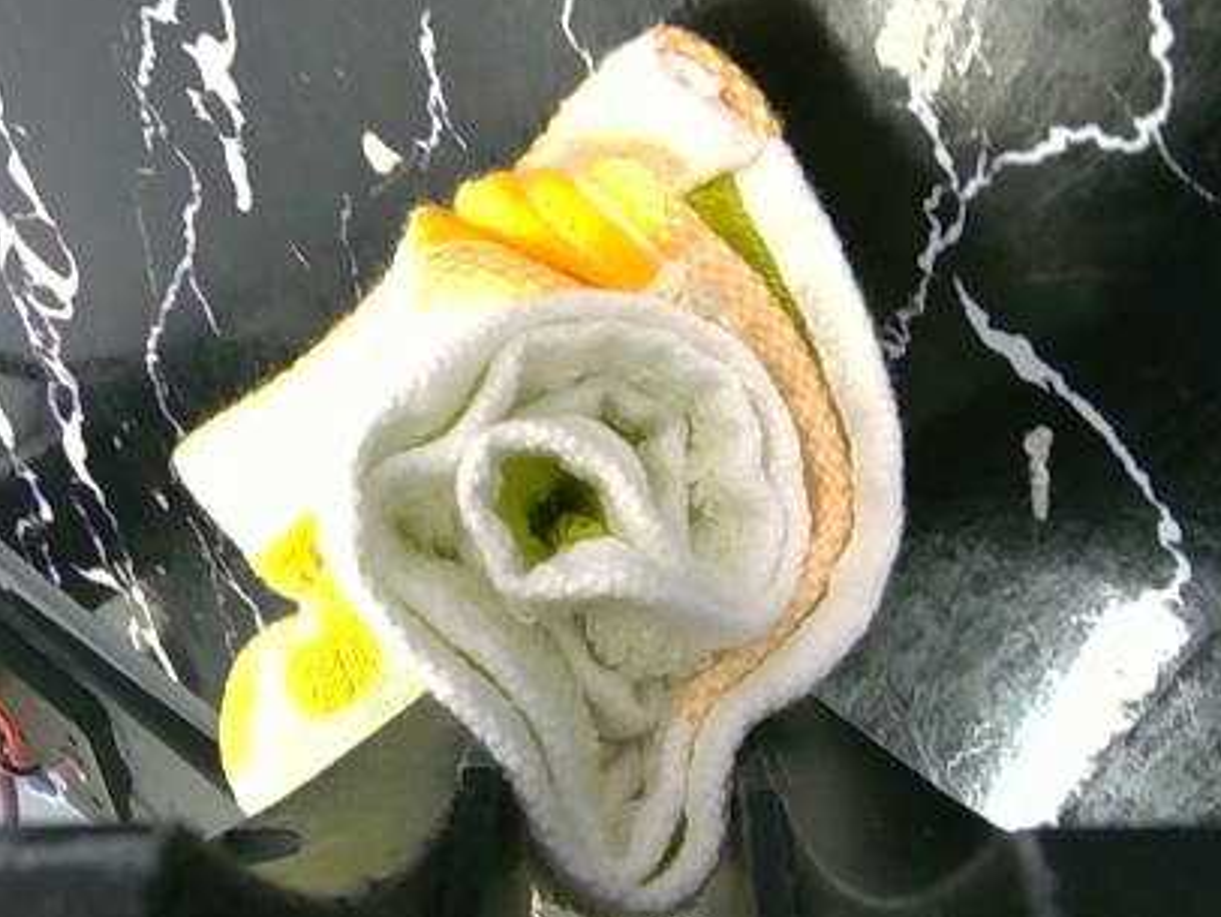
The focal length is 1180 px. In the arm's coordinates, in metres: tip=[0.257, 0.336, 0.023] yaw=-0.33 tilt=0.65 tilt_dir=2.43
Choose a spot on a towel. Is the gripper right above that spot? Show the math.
Towel: pixel (572, 488)
Spot straight below the gripper: (690, 553)
Gap right in the image ≈ 0.010 m (as if seen from straight overhead; perspective puts the point's pixel left of the landing spot)
Gap up in the image ≈ 0.038 m
Image right, in the arm's axes = (cos(yaw), sin(yaw)) = (cos(-0.33), sin(-0.33)) = (0.946, -0.324)
Image up, in the arm's axes = (-sin(yaw), cos(yaw)) = (0.324, 0.946)
Move = gap right × image right + gap up × image up = 0.010 × (0.946, -0.324) + 0.038 × (0.324, 0.946) = (0.022, 0.033) m
Goal = tip + move = (0.257, 0.336) + (0.022, 0.033) = (0.279, 0.369) m
Distance to move = √(0.022² + 0.033²) = 0.040 m
Lined up (within 0.02 m)? 0.040 ≥ 0.02, so no
